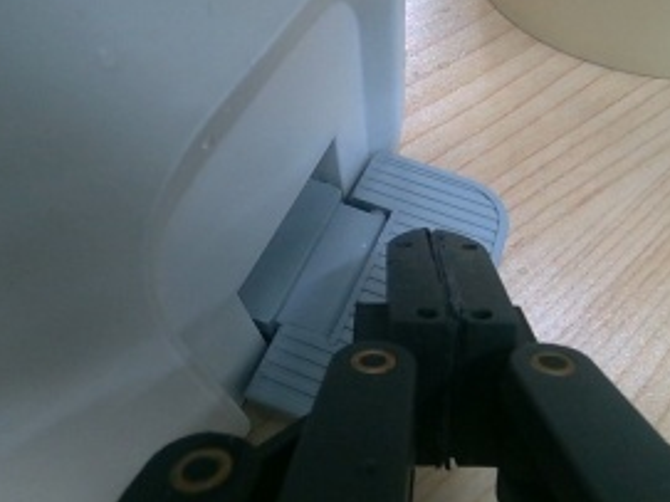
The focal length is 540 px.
Which is closest to the camera between the surface at <522, 3> and the ribbed grey pedal @ <433, 194>?
Answer: The ribbed grey pedal @ <433, 194>
i need the depth for the surface at <668, 335>
Answer: Around 4.6 inches
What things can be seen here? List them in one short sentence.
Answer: There is a black gripper, a ribbed grey pedal, a pale plastic body, a wood-grain surface and part of a beige rounded object.
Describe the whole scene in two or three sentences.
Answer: A black robot gripper with closed fingers is held over a ribbed grey pedal at the base of a smooth, pale plastic body. They are above a light wood-grain surface. Part of a rounded beige object shows in the top right corner.
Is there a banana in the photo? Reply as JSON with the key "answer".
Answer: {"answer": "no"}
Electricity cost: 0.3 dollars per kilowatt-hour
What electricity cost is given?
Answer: 0.3 dollars per kilowatt-hour
